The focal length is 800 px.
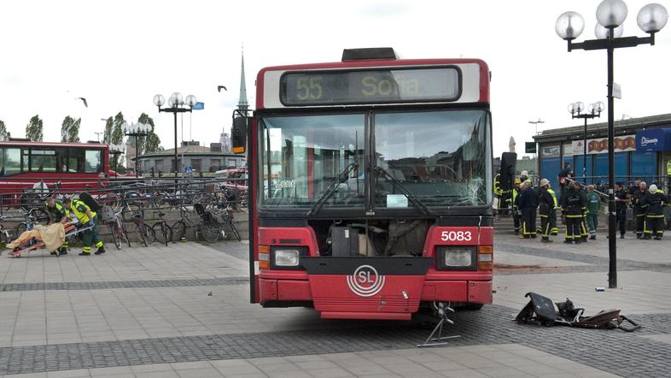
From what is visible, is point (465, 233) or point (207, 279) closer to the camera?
point (465, 233)

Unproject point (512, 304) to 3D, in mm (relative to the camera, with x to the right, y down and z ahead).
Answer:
(2502, 1622, 11336)

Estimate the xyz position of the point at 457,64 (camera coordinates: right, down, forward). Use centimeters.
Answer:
(131, -133, 861)

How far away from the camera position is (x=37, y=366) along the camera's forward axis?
23.5ft

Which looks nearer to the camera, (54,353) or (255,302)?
(54,353)

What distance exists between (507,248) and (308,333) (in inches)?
534

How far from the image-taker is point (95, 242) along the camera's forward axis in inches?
767

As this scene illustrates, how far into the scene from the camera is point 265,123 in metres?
8.80

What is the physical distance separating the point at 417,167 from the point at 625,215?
1995 centimetres

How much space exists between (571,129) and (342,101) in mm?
30954

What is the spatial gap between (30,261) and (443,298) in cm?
1238

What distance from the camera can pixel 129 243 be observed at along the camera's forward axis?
21266mm

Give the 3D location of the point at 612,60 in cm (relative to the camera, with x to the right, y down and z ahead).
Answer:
(453, -210, 1313)

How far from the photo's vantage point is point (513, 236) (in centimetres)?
2577

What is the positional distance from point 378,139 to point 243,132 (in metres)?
1.49

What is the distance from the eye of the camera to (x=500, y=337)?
28.5ft

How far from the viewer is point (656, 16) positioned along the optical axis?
13.2 meters

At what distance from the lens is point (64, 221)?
19.1m

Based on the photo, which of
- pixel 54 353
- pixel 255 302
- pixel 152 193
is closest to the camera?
pixel 54 353

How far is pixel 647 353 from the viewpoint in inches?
303

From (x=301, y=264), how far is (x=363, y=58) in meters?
2.45

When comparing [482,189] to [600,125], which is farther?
[600,125]

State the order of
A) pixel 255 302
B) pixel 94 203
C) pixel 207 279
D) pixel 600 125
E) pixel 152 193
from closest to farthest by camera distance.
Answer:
pixel 255 302 < pixel 207 279 < pixel 94 203 < pixel 152 193 < pixel 600 125
